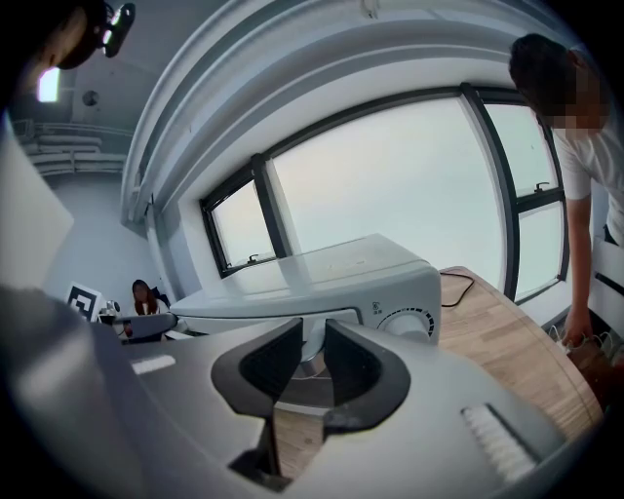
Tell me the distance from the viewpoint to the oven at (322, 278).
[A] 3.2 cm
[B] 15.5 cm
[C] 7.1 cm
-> [B] 15.5 cm
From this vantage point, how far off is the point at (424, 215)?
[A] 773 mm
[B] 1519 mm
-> [A] 773 mm
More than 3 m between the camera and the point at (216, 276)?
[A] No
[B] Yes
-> [A] No
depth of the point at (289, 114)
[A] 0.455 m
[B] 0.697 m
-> [B] 0.697 m
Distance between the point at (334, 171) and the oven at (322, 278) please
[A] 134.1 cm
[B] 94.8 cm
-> [B] 94.8 cm
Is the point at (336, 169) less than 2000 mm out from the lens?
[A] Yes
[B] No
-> [A] Yes
